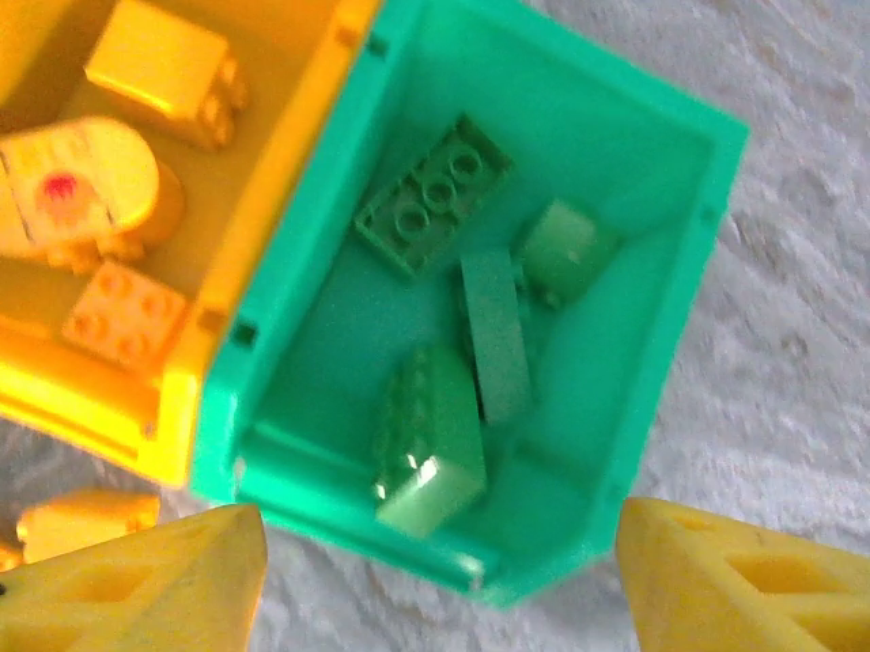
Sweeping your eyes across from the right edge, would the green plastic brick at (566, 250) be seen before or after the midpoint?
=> before
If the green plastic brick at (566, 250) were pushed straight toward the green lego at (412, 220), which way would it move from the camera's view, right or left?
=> left
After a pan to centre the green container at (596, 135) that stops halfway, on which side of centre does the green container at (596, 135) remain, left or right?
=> right
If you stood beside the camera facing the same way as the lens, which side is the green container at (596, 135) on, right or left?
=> right
